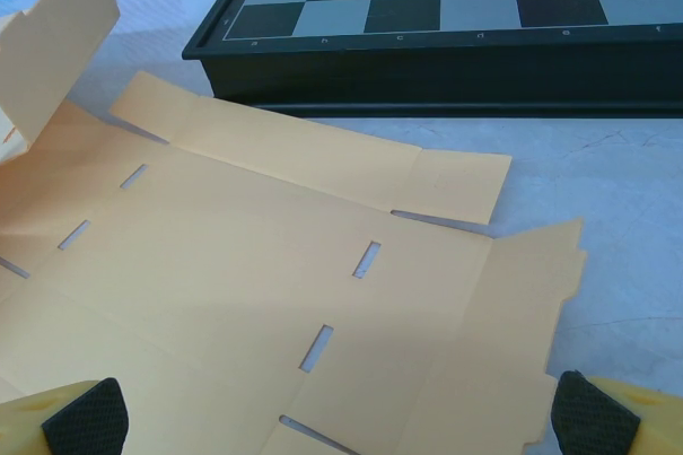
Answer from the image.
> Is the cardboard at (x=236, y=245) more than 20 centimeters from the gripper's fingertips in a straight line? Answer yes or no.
No
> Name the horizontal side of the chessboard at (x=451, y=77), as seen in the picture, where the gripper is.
left
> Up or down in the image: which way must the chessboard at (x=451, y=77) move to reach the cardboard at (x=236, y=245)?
down
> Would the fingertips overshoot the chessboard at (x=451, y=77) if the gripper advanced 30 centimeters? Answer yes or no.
Yes
